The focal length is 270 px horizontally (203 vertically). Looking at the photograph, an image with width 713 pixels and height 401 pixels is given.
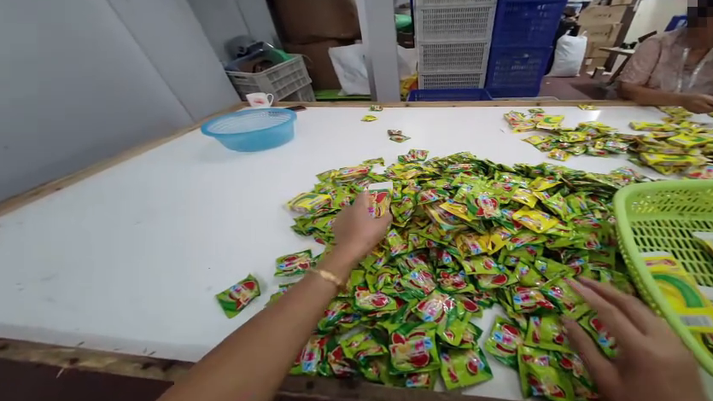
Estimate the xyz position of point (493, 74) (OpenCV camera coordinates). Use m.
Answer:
(1.106, -1.367, 1.855)

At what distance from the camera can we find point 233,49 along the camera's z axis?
6.213 feet

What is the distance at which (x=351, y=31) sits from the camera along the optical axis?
1.92 metres

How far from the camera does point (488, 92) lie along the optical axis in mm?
1956

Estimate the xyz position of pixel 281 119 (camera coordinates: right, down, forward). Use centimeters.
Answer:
(-25.4, -37.1, 94.7)

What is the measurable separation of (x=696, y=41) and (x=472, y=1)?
1.30 meters

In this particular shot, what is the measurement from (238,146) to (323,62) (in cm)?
180.1

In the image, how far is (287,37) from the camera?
2.11 metres

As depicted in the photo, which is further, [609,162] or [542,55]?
[542,55]

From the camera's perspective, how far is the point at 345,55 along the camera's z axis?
6.428 feet

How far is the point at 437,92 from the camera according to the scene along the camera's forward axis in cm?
210.1

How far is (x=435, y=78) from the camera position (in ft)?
6.49

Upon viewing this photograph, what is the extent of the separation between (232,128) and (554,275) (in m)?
1.00

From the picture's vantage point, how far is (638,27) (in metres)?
2.00

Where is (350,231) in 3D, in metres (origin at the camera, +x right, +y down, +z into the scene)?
(-0.005, 0.055, 0.400)

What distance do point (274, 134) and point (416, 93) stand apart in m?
1.73

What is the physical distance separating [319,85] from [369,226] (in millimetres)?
2489

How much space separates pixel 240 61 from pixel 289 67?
304 millimetres

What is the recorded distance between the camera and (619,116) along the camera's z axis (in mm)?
769
